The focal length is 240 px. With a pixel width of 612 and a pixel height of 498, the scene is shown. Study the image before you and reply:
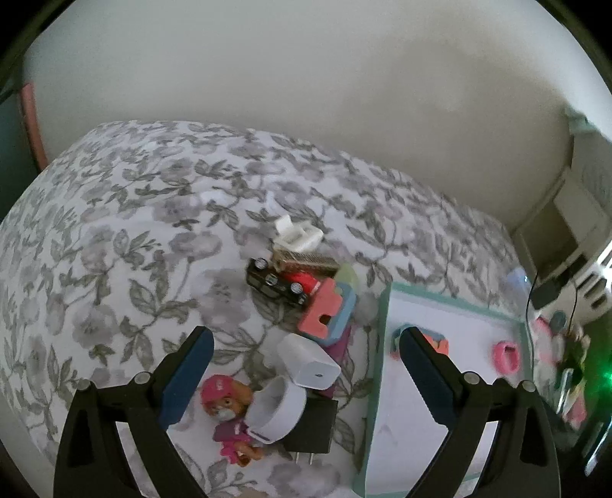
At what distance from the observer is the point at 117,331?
0.607 ft

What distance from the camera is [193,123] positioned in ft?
1.468

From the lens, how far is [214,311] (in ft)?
0.744

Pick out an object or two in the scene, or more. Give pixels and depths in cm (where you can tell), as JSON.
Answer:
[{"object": "white clip", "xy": [298, 236], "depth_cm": 27.0}, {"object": "white ring", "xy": [277, 410]}, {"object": "white charger", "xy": [308, 360], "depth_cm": 17.1}, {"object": "gold bar", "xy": [306, 261], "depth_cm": 24.5}, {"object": "pup figurine", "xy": [230, 414], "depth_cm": 15.1}, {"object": "black toy car", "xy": [274, 285], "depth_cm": 22.6}]

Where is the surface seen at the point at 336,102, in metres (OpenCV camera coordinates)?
(0.067, -0.341, 0.411)

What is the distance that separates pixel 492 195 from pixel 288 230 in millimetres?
573

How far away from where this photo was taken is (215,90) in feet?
1.355

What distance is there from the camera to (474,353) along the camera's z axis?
0.246 meters

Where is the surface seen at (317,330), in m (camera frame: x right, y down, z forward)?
(0.011, 0.062, 0.213)

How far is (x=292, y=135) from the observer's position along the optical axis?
0.483m

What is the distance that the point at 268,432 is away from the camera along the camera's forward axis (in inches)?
5.44

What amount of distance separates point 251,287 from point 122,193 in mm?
287

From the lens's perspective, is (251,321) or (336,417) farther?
(251,321)

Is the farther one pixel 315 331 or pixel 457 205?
pixel 457 205

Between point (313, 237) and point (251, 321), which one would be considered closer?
point (251, 321)

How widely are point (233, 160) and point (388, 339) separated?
37.3cm

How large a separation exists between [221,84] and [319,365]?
22.91 inches

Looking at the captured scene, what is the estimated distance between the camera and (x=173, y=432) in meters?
0.148
